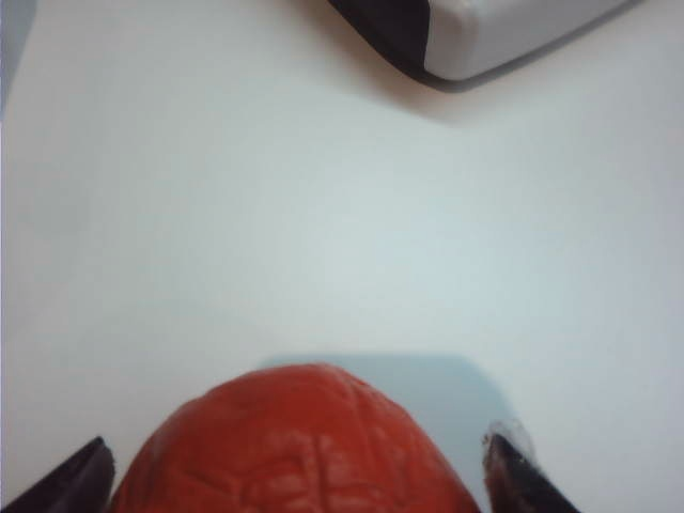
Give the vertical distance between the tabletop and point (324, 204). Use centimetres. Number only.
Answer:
0.0
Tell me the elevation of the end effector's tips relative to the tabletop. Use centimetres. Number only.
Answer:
5.1
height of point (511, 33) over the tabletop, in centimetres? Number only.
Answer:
2.3
